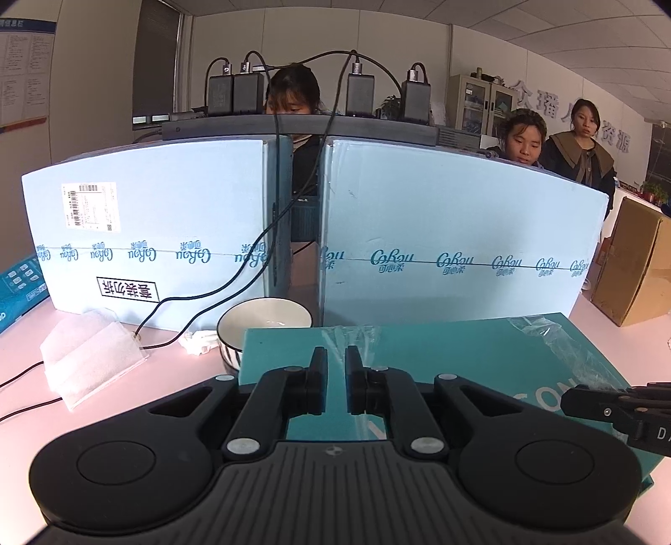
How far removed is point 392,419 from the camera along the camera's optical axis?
7.4 cm

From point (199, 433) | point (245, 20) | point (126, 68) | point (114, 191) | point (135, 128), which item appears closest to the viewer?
point (199, 433)

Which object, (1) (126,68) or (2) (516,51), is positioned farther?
(2) (516,51)

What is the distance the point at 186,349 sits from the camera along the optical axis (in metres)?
0.400

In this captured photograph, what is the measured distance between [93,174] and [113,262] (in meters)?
0.137

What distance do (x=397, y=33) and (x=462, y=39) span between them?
0.856m

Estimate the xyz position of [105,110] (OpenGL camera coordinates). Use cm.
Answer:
(-195.5, 144.9, -183.5)

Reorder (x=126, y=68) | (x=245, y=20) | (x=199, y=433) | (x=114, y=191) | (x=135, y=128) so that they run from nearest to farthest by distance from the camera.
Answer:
(x=199, y=433)
(x=114, y=191)
(x=126, y=68)
(x=135, y=128)
(x=245, y=20)

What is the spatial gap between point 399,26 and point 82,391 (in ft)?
14.359

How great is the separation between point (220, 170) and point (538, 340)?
1.155 feet

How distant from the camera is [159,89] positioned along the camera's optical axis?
269.6 centimetres

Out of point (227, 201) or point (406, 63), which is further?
point (406, 63)

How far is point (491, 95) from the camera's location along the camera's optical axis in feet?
9.729

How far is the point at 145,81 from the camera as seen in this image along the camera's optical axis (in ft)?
7.656

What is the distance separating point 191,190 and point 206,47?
13.640 feet

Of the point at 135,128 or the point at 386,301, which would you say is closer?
the point at 386,301

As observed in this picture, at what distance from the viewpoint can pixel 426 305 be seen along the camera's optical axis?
41.8 centimetres

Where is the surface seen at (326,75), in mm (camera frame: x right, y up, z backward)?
(-109, 2487, -3223)

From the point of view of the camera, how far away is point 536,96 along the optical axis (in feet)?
10.331

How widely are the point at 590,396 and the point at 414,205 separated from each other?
0.276 m

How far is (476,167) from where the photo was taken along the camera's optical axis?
1.087 feet

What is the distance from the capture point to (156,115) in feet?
9.079

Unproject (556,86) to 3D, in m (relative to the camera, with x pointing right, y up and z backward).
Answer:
(3.206, 2.828, -3.027)
